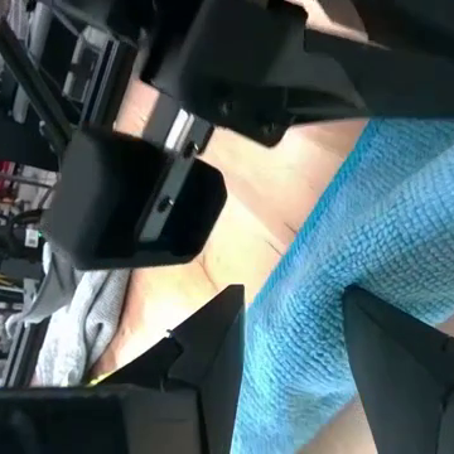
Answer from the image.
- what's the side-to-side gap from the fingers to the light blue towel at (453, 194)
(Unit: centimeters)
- right: 3.5 centimeters
